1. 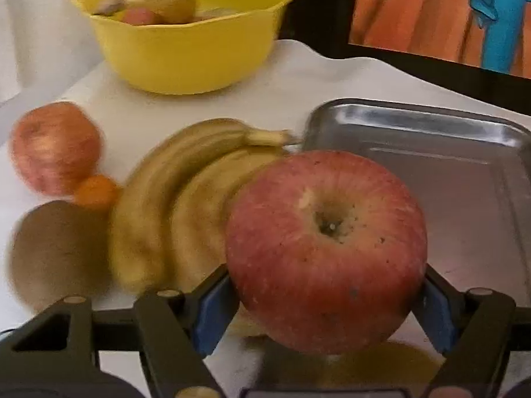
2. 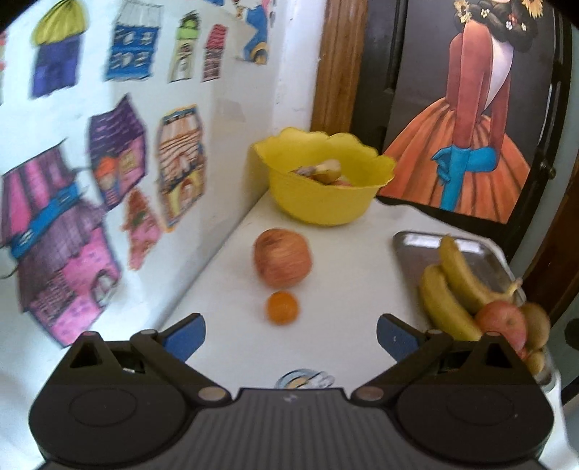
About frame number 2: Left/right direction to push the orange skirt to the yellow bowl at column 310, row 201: left.
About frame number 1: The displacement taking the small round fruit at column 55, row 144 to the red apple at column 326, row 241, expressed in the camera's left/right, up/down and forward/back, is 6.4 inches to the right, 1.4 inches down and 4.2 inches back.
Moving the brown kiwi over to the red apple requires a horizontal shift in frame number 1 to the right.
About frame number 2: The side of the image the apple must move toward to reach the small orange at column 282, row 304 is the left.
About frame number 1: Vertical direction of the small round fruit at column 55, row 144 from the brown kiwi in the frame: up
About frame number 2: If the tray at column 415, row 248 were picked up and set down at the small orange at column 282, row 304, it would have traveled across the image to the left.
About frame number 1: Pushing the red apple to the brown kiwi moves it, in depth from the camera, farther
